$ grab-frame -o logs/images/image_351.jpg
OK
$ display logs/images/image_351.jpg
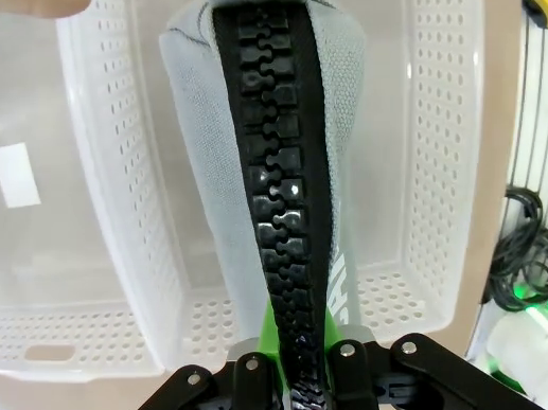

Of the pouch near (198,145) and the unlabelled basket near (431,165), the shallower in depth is the pouch.
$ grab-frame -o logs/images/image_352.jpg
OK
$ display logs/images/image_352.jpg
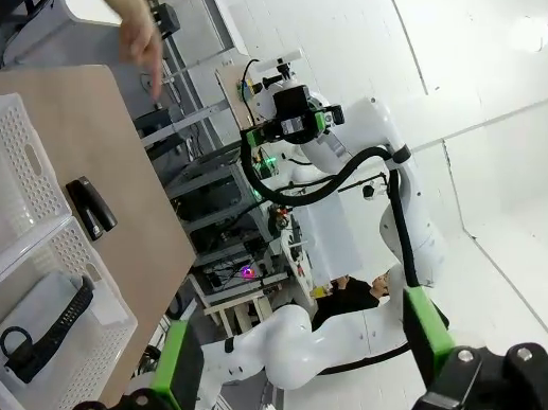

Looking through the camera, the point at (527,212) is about 406 centimetres away.
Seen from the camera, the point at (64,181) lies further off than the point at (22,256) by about 22 centimetres.
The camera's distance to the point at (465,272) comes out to 376 centimetres.
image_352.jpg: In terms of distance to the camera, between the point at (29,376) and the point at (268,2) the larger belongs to the point at (268,2).
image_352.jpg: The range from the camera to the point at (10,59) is 148 centimetres.
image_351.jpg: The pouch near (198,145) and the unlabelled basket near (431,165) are 17 centimetres apart.
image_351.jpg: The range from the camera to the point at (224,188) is 15 centimetres.
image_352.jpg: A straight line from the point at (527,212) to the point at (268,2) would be 390 centimetres long.
